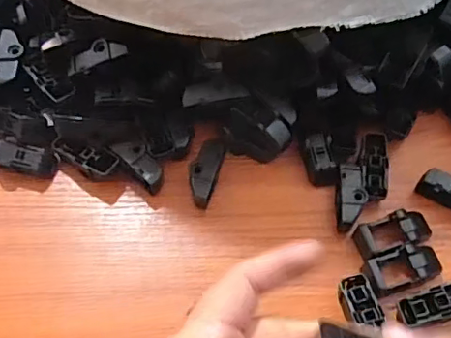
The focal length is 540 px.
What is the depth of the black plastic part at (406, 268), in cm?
33.2
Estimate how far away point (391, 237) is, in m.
0.335
